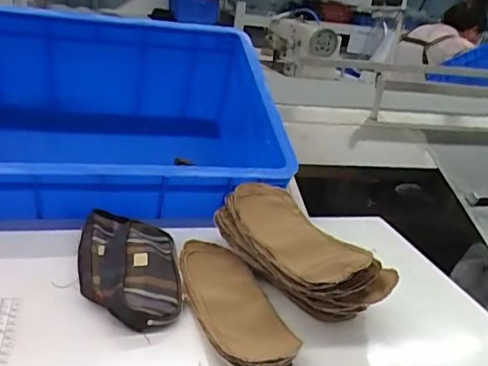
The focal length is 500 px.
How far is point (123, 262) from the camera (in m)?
0.53
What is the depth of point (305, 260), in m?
0.51
